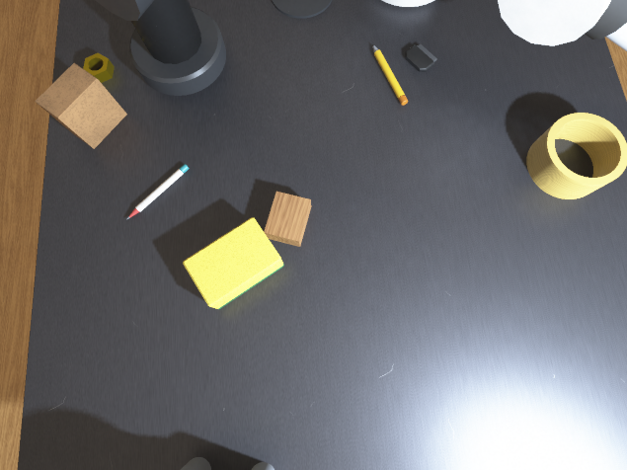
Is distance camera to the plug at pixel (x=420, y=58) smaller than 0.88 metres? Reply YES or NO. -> YES.
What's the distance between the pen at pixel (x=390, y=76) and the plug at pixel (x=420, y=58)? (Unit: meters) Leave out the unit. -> 0.051
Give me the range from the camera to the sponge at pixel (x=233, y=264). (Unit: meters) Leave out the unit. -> 0.444
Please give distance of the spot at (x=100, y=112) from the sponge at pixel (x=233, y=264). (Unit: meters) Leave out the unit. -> 0.265
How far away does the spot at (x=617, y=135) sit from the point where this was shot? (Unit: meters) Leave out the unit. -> 0.469
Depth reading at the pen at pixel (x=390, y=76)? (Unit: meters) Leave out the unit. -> 0.539
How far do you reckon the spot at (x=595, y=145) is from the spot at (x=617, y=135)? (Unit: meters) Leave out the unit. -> 0.031
